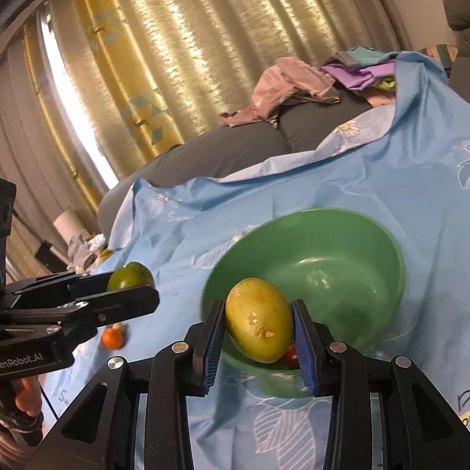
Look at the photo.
**How much is the width of the yellow fruit near [259, 315]?**
I'd estimate 1.3 in.

